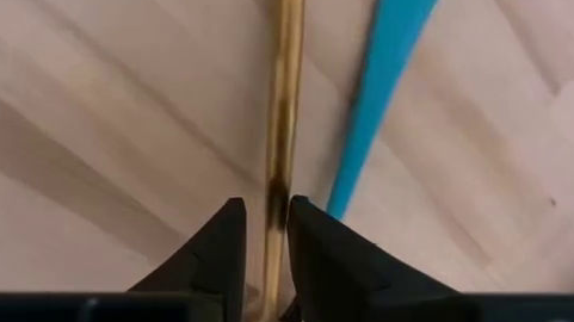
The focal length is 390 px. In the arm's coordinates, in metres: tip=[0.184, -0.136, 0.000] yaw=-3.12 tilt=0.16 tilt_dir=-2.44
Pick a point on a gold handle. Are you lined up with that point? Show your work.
Gold handle: at (278, 184)
Where the gripper would land: (265, 200)
Error right in the image: about 0.003 m
Error up in the image: about 0.005 m
Image right, in the arm's axes = (cos(yaw), sin(yaw)) = (cos(-3.12), sin(-3.12)) = (-1.000, -0.022)
Image up, in the arm's axes = (-sin(yaw), cos(yaw)) = (0.022, -1.000)
Move = error right * image right + error up * image up = 0.003 * (-1.000, -0.022) + 0.005 * (0.022, -1.000) = (-0.003, -0.005) m
New position = tip + move = (0.184, -0.136) + (-0.003, -0.005) = (0.181, -0.141) m
Distance to move = sqrt((-0.003)^2 + (-0.005)^2) = 0.006 m
Lined up (within 0.02 m)? 0.006 < 0.02, so yes
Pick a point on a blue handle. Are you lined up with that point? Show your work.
Blue handle: at (392, 61)
Where the gripper would land: (265, 200)
Error right in the image: about 0.038 m
Error up in the image: about 0.040 m
Image right, in the arm's axes = (cos(yaw), sin(yaw)) = (cos(-3.12), sin(-3.12)) = (-1.000, -0.022)
Image up, in the arm's axes = (-sin(yaw), cos(yaw)) = (0.022, -1.000)
Move = error right * image right + error up * image up = 0.038 * (-1.000, -0.022) + 0.040 * (0.022, -1.000) = (-0.037, -0.041) m
New position = tip + move = (0.184, -0.136) + (-0.037, -0.041) = (0.147, -0.177) m
Distance to move = sqrt((-0.037)^2 + (-0.041)^2) = 0.055 m
Lined up (within 0.02 m)? 0.055 >= 0.02, so no
